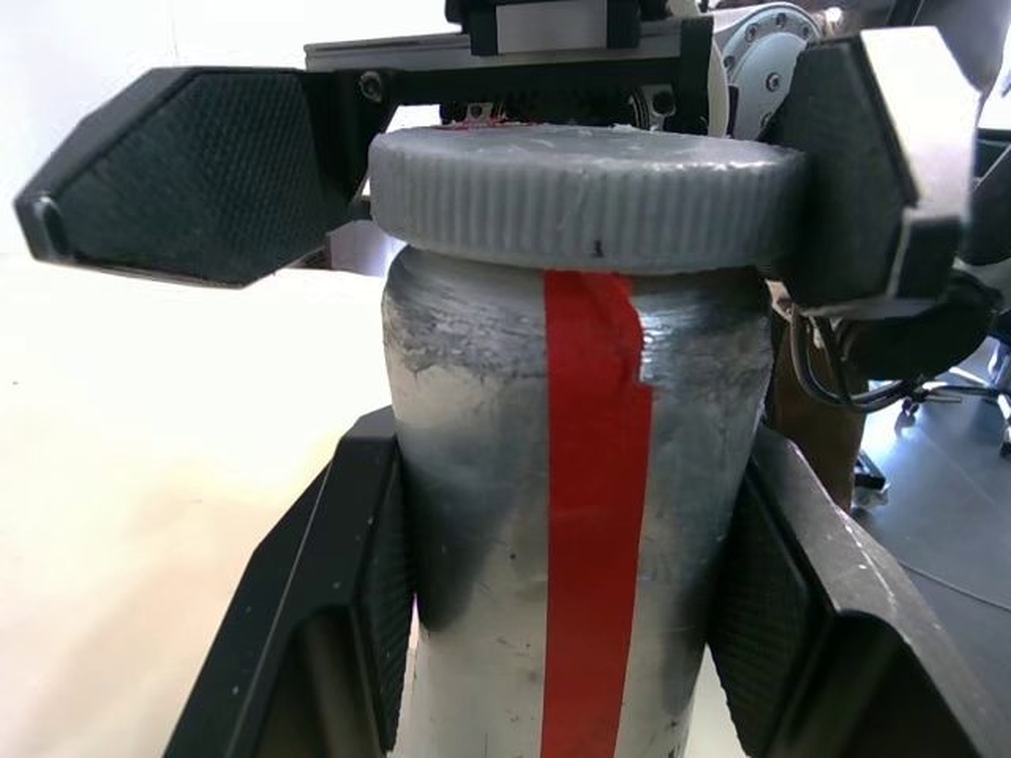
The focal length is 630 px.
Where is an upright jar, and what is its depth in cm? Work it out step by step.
Location: (577, 537)
Opposite edges: (398, 442), (751, 442)
Span in the image = 751 - 398 = 353 px
True span ≈ 3.9 cm
Distance from the camera = focal length · true span / span in the image = 630 · 3.9 / 353 = 7.0 cm
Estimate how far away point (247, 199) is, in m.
0.073
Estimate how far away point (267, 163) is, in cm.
7.6
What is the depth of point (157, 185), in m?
0.062
